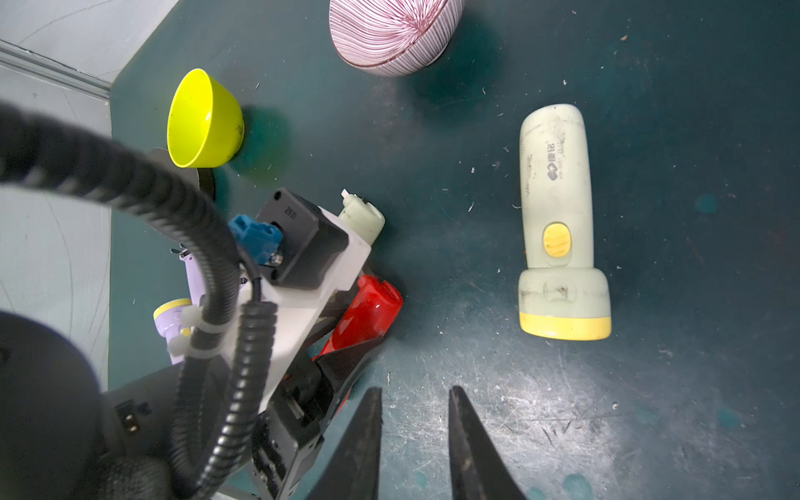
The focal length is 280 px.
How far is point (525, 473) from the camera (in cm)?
18.4
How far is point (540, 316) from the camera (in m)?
0.148
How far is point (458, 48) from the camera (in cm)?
23.0
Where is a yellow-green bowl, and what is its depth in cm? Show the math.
Pixel: (215, 129)
Opposite edges: (205, 71), (205, 167)
Size in pixels = 167 - 71 = 96 px
Actual size ≈ 11.2 cm
Depth = focal length × actual size / size in pixels = 280 × 11.2 / 96 = 32.7 cm
